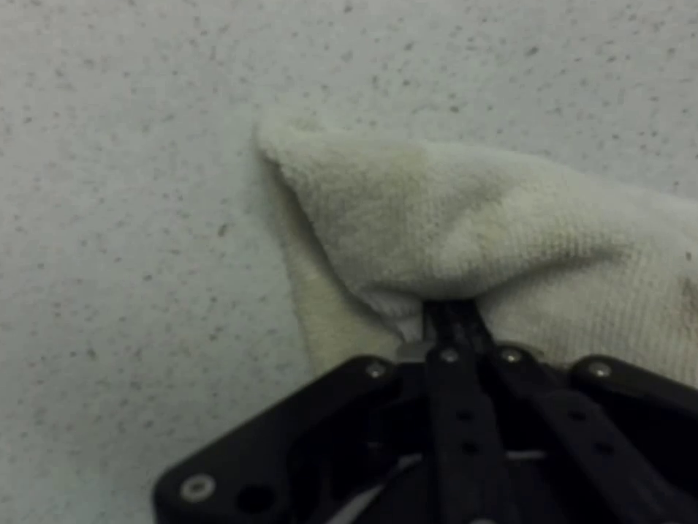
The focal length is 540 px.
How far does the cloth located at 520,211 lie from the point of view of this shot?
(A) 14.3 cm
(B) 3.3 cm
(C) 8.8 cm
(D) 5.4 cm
A
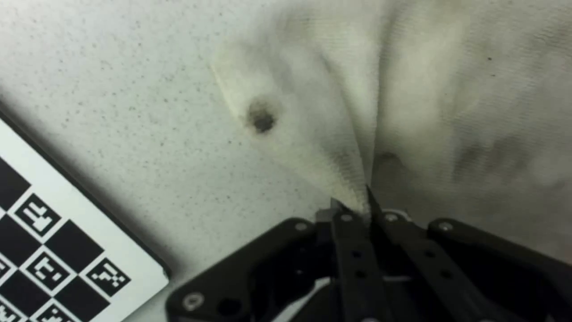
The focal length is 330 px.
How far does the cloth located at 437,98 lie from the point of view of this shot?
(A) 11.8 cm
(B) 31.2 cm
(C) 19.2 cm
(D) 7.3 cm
C
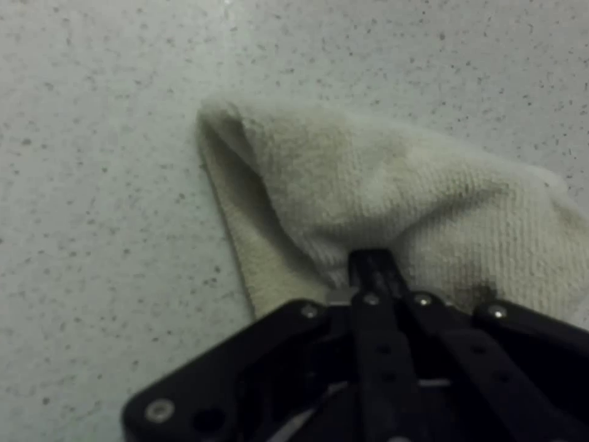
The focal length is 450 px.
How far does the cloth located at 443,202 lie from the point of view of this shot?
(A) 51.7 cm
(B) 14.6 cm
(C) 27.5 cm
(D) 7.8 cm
B
